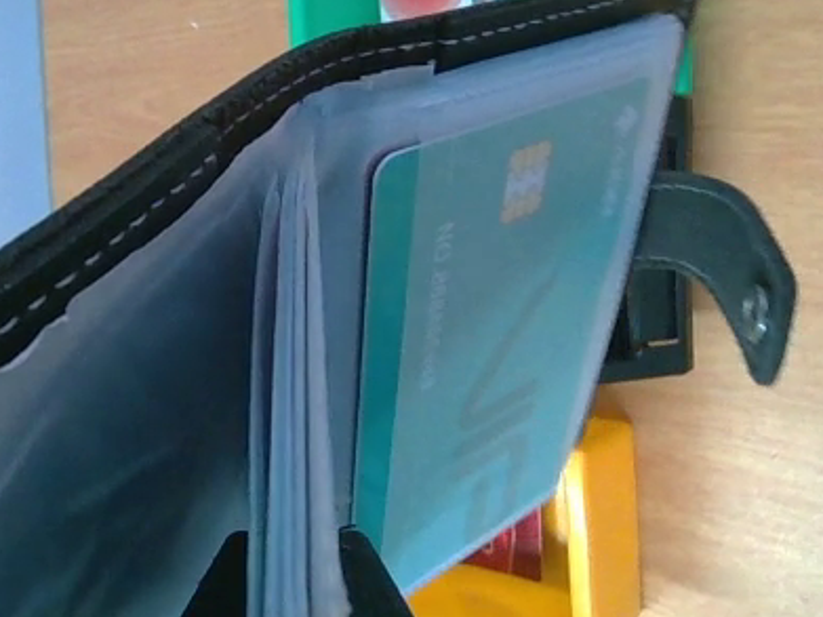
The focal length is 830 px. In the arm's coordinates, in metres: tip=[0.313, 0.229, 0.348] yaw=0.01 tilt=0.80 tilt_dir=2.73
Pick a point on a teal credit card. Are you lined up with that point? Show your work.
Teal credit card: pixel (487, 337)
Going straight down, the gripper lands at: (546, 440)
Offset right in the image ≈ -0.001 m
Offset up in the image ≈ 0.021 m
Image right, in the arm's axes = (cos(yaw), sin(yaw)) = (cos(0.01), sin(0.01)) = (1.000, 0.010)
Image up, in the arm's axes = (-sin(yaw), cos(yaw)) = (-0.010, 1.000)
Move = offset right × image right + offset up × image up = -0.001 × (1.000, 0.010) + 0.021 × (-0.010, 1.000) = (-0.001, 0.021) m
Target = tip + move = (0.313, 0.229) + (-0.001, 0.021) = (0.312, 0.250) m
Length of the move = √((-0.001)² + 0.021²) = 0.021 m
Lined up (within 0.02 m)? 0.021 ≥ 0.02, so no
